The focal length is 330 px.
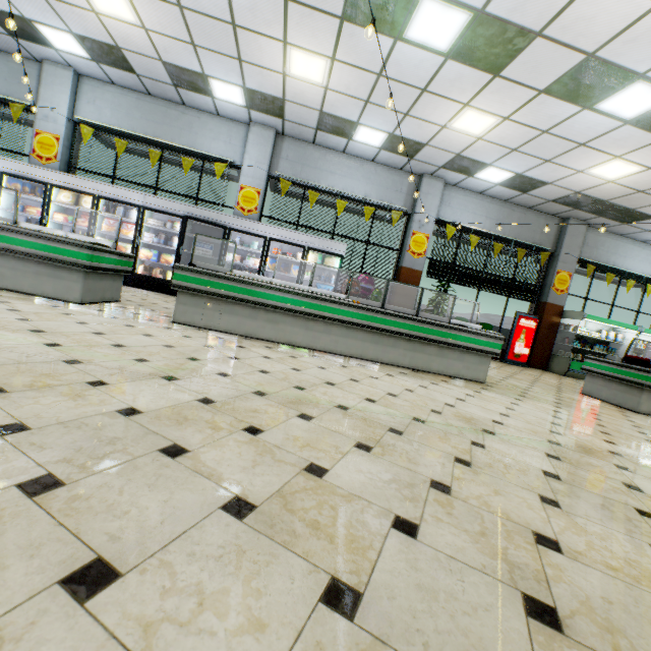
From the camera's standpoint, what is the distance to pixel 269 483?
131cm

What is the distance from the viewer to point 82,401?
166 centimetres

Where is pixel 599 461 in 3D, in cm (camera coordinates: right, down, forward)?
(214, 106, 255)

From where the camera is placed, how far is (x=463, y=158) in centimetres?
828

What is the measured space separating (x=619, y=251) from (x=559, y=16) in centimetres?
994

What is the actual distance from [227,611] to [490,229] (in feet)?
38.4

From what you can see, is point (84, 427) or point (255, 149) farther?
point (255, 149)

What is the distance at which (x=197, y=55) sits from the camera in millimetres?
6598

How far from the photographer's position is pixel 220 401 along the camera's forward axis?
206 centimetres

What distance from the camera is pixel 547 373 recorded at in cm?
996

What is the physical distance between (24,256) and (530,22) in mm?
7273

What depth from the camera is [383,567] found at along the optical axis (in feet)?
3.34

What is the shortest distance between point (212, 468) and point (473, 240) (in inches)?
417

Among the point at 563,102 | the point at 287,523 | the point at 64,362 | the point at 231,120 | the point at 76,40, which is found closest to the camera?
the point at 287,523

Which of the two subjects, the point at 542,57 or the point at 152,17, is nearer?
the point at 542,57

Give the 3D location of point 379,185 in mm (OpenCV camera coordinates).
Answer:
(1630, -4189, 9750)

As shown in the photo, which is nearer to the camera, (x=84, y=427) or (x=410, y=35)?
(x=84, y=427)

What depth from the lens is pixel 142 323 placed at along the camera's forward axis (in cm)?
392

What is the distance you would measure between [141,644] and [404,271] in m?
9.90

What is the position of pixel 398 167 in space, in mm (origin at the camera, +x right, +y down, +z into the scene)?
(2149, -4673, 9617)

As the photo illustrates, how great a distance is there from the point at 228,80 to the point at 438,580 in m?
9.15

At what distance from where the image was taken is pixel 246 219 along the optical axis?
8.23 metres

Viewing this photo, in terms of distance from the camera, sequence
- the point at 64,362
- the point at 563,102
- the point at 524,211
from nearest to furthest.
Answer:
the point at 64,362
the point at 563,102
the point at 524,211
